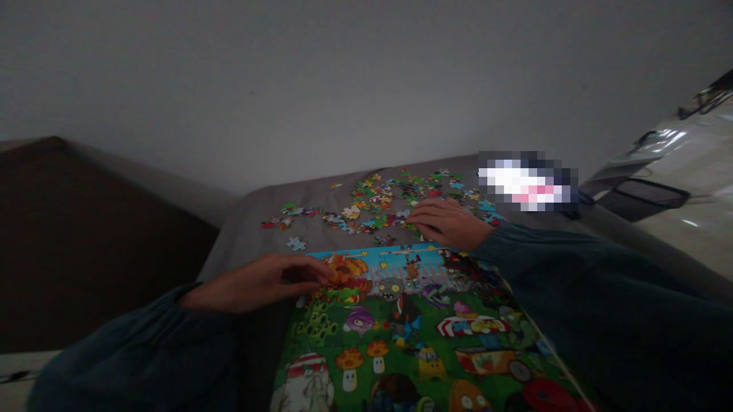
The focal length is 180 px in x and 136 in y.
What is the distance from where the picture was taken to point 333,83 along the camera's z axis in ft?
1.993

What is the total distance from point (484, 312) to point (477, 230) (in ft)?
0.426

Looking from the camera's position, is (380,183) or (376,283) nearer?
(376,283)

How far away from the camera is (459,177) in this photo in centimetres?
42.6

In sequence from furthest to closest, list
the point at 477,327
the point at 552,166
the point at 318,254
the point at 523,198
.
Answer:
1. the point at 552,166
2. the point at 523,198
3. the point at 318,254
4. the point at 477,327

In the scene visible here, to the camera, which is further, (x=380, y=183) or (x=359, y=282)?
(x=380, y=183)

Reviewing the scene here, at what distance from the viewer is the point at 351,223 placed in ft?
1.156

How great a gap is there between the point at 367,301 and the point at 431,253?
0.131 metres

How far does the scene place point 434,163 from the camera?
47.3 cm

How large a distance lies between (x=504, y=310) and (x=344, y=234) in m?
0.259

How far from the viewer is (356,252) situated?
304 mm

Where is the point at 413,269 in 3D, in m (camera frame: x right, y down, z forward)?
(0.062, 0.125, 0.272)

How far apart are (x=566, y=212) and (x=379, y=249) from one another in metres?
0.332

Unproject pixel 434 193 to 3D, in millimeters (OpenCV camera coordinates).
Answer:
(135, -38, 396)

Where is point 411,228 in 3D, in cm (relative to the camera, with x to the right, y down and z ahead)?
(7.1, 5.1, 32.9)

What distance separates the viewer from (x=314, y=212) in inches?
15.06

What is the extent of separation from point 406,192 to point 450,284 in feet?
0.785

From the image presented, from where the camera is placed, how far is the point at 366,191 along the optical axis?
420 millimetres

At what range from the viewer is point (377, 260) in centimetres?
28.9

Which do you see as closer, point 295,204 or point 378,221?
point 378,221

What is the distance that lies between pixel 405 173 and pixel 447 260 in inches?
11.10

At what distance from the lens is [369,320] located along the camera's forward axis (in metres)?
0.223

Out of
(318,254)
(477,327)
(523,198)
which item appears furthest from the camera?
(523,198)
